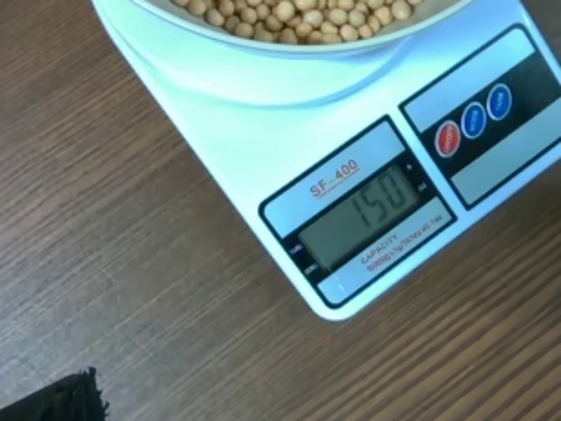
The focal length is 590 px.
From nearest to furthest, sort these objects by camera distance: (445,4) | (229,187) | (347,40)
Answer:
(445,4) < (347,40) < (229,187)

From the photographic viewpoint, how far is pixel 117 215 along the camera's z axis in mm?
271

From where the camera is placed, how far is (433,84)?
24.4 centimetres

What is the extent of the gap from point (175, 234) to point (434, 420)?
0.144 m

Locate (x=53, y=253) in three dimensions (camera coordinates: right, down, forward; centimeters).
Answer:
(-9.4, 1.8, 27.2)

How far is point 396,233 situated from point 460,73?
0.243 feet

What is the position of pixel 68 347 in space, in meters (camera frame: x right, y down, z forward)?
(-0.088, 0.058, 0.272)

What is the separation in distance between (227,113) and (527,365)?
177 mm

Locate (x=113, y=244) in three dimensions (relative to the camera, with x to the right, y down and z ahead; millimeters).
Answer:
(-70, 14, 271)

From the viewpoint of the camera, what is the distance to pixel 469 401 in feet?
0.866

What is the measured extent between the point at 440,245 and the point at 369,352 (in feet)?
0.194

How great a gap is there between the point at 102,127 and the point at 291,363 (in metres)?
0.132

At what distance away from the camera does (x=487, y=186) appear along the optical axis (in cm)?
25.0

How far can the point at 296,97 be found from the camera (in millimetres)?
230

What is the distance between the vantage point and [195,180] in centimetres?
27.0

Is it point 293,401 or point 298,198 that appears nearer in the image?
point 298,198

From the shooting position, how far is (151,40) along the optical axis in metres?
0.227

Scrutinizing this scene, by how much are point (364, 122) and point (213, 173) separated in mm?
65

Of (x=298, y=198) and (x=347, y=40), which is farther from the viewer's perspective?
(x=298, y=198)

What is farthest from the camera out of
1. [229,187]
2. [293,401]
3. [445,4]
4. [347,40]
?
[293,401]

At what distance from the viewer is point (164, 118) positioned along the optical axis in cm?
27.1

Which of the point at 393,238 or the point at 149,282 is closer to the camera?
the point at 393,238

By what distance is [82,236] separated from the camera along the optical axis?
27.2 cm
